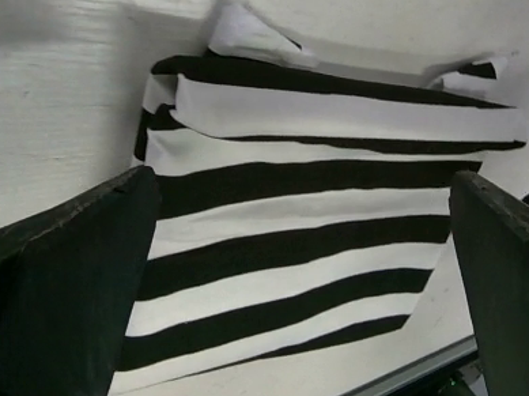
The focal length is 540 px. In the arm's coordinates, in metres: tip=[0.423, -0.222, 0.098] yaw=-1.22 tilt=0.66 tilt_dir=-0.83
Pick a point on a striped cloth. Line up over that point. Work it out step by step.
Striped cloth: at (301, 233)
Going straight down, the gripper lands at: (207, 85)
Error right in the picture ≈ 0.039 m
Error up in the picture ≈ -0.108 m
Picture right, in the arm's axes = (cos(yaw), sin(yaw)) = (cos(-1.22), sin(-1.22)) = (0.344, -0.939)
Picture up, in the arm's axes = (-sin(yaw), cos(yaw)) = (0.939, 0.344)
Move = error right × picture right + error up × picture up = 0.039 × (0.344, -0.939) + (-0.108) × (0.939, 0.344) = (-0.088, -0.074) m
New position = tip + move = (0.423, -0.222) + (-0.088, -0.074) = (0.335, -0.296) m
Distance to move = √((-0.088)² + (-0.074)²) = 0.115 m
Lined up to begin with (within 0.02 m)? 0.115 ≥ 0.02, so no
